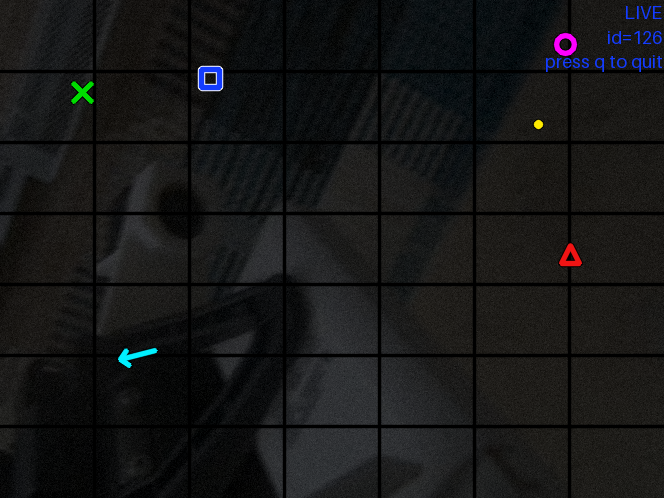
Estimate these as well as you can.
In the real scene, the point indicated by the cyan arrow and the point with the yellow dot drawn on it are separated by 44.5 centimetres, point to point.
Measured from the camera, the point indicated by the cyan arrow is 19.0 centimetres away.
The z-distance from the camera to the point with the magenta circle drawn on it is 55.6 centimetres.
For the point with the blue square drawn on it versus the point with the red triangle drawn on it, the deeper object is the point with the blue square drawn on it.
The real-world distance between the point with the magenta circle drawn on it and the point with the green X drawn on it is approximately 40.6 centimetres.
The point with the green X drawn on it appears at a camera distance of 51.9 centimetres.
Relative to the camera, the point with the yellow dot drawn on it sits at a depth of 54.7 centimetres.
